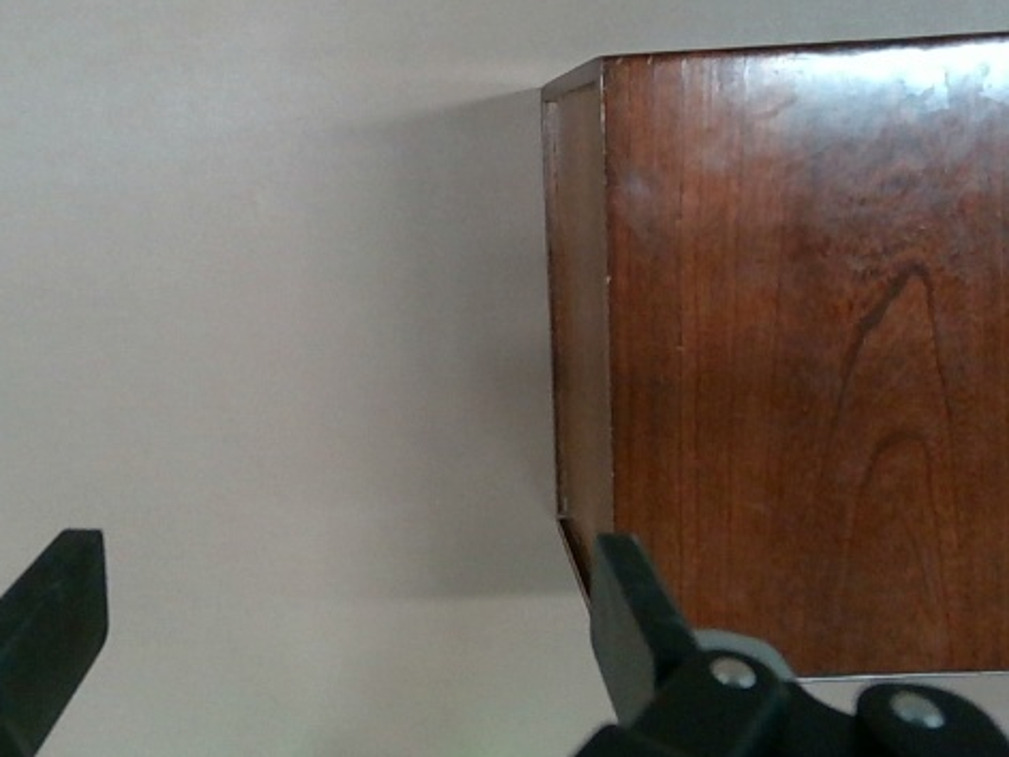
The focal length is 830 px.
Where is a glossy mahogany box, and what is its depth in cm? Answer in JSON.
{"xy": [813, 244], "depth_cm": 42.0}
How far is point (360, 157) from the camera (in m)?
0.628
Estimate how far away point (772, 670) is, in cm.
11.4
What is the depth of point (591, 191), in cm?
45.8
